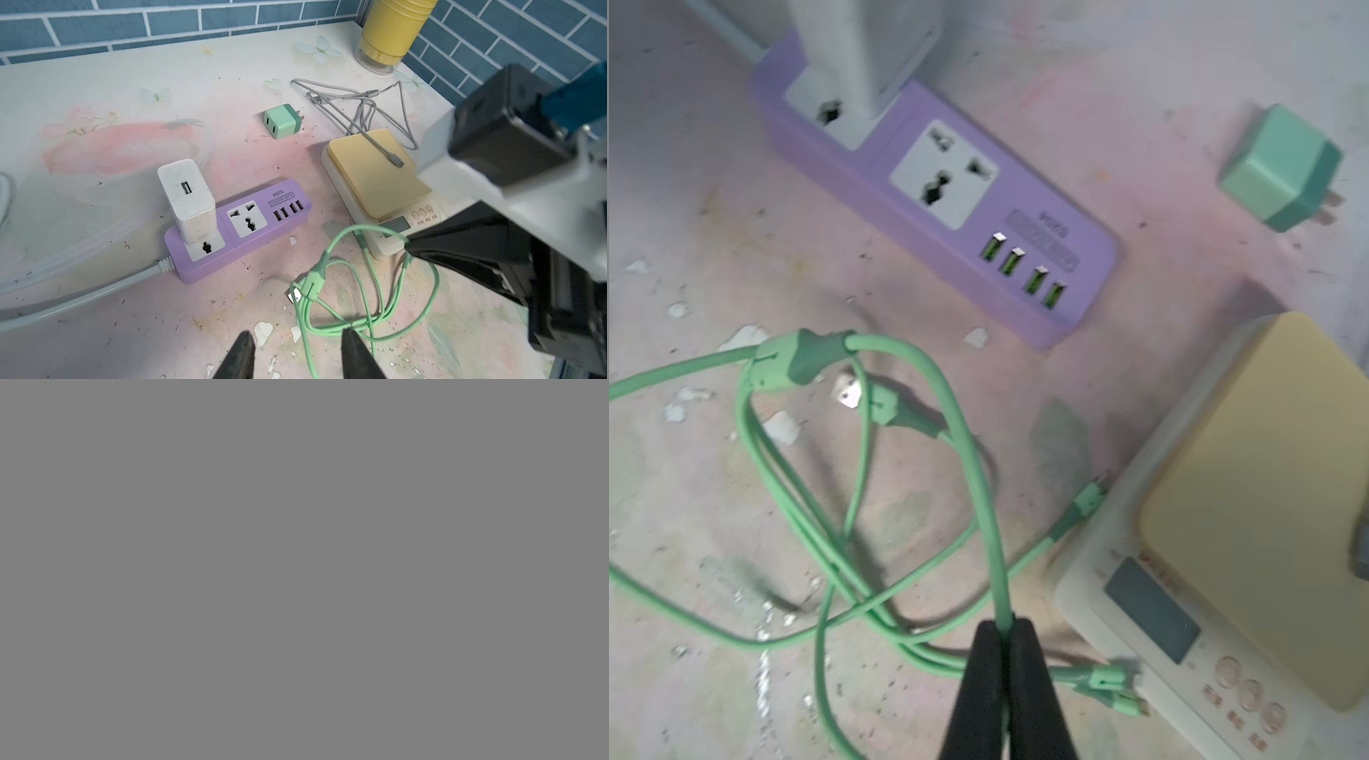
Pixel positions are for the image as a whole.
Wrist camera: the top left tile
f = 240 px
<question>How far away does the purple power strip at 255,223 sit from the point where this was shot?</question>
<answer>0.261 m</answer>
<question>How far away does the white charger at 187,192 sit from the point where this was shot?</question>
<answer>0.202 m</answer>
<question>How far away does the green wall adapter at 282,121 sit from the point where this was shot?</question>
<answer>0.364 m</answer>
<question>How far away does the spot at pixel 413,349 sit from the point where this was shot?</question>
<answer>0.268 m</answer>
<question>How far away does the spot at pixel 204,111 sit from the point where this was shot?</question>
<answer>0.366 m</answer>
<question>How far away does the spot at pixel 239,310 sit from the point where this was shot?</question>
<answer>0.239 m</answer>
